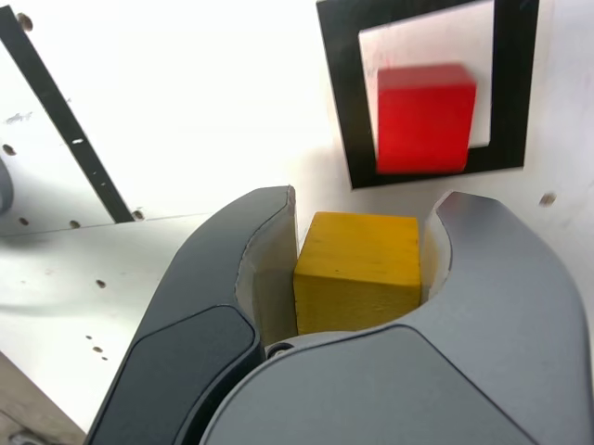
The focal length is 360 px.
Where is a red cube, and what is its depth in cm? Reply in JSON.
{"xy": [425, 102], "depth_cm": 15.2}
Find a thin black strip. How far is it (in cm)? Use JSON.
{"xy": [17, 44], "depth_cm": 21.7}
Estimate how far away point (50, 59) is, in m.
0.219
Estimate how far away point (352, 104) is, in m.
0.200
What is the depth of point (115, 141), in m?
0.243
